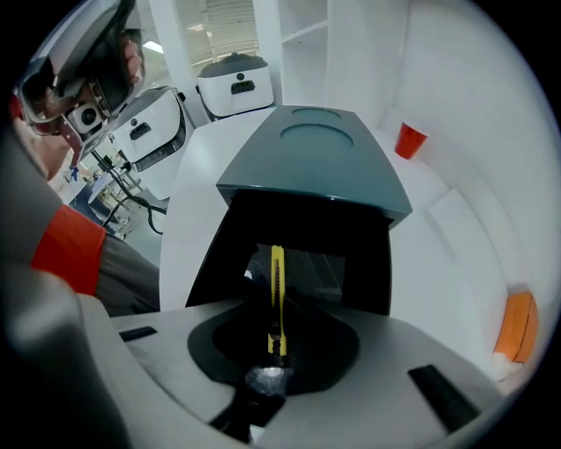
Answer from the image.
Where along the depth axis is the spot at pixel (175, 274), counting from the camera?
approx. 7.6 in
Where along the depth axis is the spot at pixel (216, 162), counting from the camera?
approx. 11.1 in
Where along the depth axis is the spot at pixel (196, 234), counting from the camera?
approx. 8.5 in
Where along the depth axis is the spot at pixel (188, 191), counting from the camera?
approx. 10.2 in
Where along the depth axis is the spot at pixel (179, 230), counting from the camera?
approx. 8.8 in
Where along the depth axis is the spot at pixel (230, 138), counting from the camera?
approx. 12.5 in
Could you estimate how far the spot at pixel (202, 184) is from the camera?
approx. 10.3 in
